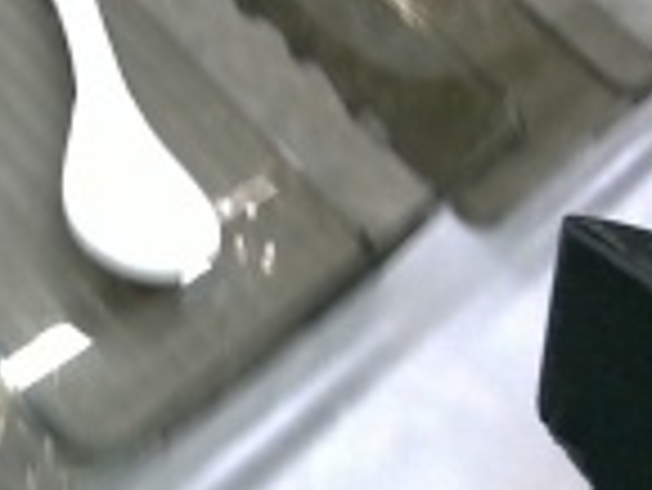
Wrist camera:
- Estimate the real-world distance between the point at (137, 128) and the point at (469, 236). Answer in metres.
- About 0.120 meters.
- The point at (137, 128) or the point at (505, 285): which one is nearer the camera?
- I'd say the point at (137, 128).
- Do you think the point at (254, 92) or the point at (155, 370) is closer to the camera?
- The point at (155, 370), by the look of it.
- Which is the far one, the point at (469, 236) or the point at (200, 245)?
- That would be the point at (469, 236).
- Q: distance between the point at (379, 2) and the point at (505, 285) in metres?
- 0.111 meters
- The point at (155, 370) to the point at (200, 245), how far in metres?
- 0.036 meters
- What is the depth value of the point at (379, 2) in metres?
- Approximately 0.268 meters.
